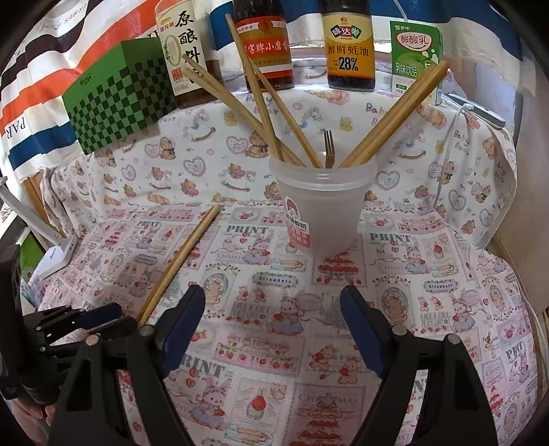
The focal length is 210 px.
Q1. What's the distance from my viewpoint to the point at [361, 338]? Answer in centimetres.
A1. 7.9

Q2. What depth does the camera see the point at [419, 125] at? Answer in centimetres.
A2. 17.8

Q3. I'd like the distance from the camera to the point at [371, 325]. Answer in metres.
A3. 0.075

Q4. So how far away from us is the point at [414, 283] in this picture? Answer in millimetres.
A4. 171

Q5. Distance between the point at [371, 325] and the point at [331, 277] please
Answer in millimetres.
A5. 121

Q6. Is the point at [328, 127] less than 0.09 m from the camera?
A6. no

